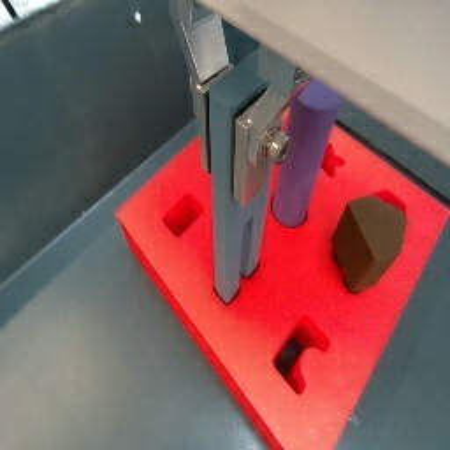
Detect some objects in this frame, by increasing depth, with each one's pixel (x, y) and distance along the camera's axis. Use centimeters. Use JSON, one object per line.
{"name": "purple cylinder", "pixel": [313, 113], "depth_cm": 17.5}
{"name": "brown block", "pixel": [368, 238], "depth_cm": 19.0}
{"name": "red foam block", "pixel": [297, 352], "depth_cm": 24.8}

